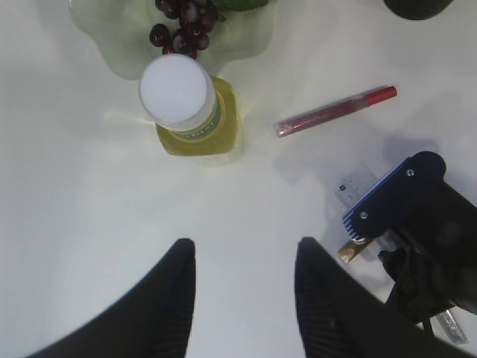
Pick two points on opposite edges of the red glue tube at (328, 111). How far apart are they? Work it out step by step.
True size ≈ 13.2 cm
Edges: (276, 130), (395, 89)
Apparent size = √((395 − 276)² + (130 − 89)²) = 126 px
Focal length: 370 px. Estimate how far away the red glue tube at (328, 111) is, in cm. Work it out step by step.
Distance = focal length × true size ÷ apparent size = 370 × 13.2 ÷ 126 = 38.8 cm
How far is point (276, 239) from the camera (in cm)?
39.1
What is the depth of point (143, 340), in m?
0.07
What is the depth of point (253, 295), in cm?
38.8
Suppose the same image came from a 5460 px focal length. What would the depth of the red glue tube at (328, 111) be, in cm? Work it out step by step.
Distance = focal length × true size ÷ apparent size = 5460 × 13.2 ÷ 126 = 572.0 cm
